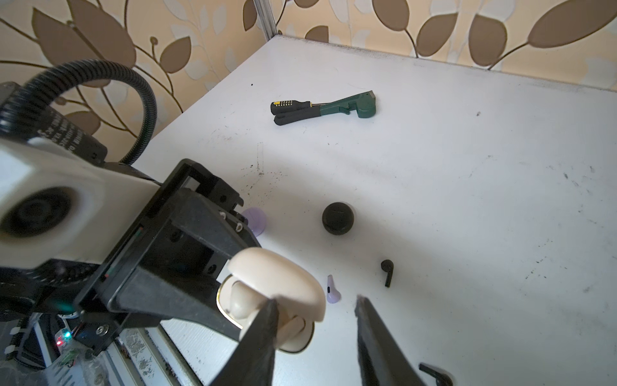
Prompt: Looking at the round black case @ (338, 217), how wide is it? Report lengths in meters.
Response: The span of the round black case @ (338, 217) from edge to edge is 0.049 m.

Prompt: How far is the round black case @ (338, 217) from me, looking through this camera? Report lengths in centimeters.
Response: In this image, the depth of the round black case @ (338, 217) is roughly 32.9 cm.

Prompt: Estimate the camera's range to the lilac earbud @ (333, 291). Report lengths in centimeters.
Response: Along the camera's viewing axis, the lilac earbud @ (333, 291) is 28.4 cm out.

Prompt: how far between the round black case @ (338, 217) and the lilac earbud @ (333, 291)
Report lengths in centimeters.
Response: In the real scene, the round black case @ (338, 217) and the lilac earbud @ (333, 291) are separated by 9.6 cm, point to point.

